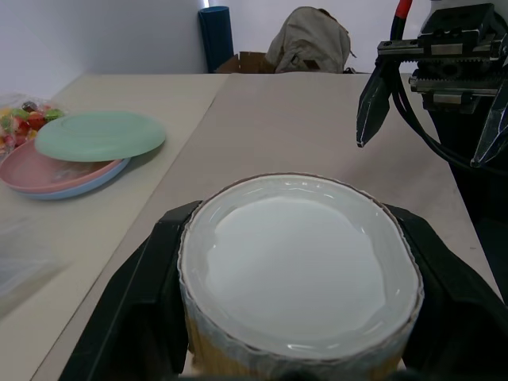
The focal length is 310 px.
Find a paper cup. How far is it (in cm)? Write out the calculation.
Position in the image: (300, 277)
Opposite edges: (179, 274), (420, 278)
Apparent size = sqrt((420 - 179)**2 + (278 - 274)**2) = 241 px
Real size ~ 4.7 cm
Depth = focal length * real size / apparent size = 310 * 4.7 / 241 = 6.0 cm
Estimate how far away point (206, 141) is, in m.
0.528
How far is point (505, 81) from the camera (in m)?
0.178
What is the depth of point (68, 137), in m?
0.465
